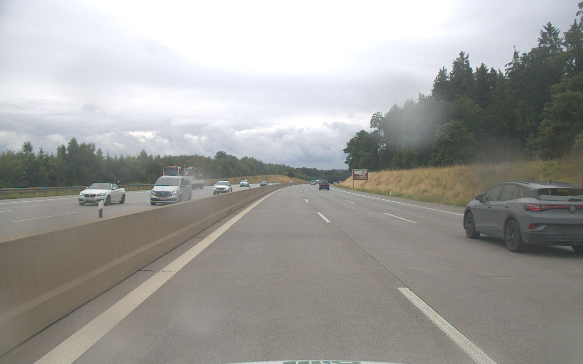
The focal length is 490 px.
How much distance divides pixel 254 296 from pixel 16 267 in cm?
291

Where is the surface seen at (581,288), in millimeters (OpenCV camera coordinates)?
(4321, 1575, 7425)

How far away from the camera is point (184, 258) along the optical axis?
9.63 metres

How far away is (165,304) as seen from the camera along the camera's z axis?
6083 mm

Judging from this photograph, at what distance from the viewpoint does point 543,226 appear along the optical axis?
33.5 feet

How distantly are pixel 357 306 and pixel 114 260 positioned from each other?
3.61 metres

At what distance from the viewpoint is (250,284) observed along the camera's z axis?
7413mm

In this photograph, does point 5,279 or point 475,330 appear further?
point 475,330

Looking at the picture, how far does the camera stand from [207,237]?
13.2 m

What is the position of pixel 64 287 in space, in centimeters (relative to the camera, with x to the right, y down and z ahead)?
(-259, 115, 548)

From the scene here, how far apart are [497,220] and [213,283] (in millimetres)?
8169

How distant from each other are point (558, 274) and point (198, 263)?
21.0 feet

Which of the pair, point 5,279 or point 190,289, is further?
point 190,289

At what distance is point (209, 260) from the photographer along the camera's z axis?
31.1 ft

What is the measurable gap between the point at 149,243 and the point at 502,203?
28.2 ft

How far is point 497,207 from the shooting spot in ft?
41.1

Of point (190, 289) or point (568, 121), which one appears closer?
point (190, 289)

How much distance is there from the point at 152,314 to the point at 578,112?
48218mm

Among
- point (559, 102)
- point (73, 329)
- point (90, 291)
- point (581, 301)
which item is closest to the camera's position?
point (73, 329)

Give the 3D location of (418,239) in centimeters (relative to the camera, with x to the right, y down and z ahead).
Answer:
(335, 158, 1347)

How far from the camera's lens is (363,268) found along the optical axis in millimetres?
8814

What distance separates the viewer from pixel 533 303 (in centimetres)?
641

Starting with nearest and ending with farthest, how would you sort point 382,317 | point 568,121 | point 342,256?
1. point 382,317
2. point 342,256
3. point 568,121
